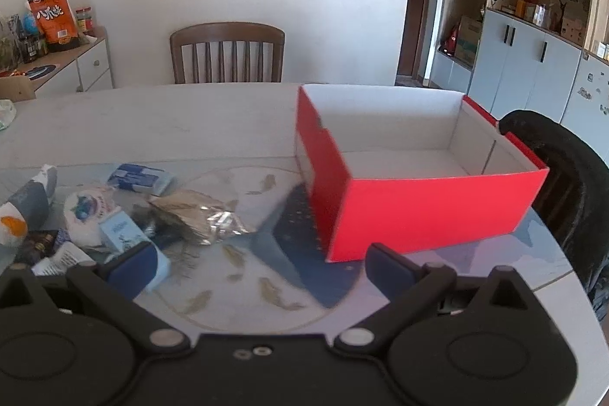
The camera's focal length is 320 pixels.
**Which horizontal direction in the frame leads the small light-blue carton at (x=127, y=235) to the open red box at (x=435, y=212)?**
right

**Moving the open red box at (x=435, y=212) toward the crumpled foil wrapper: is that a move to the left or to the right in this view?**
left

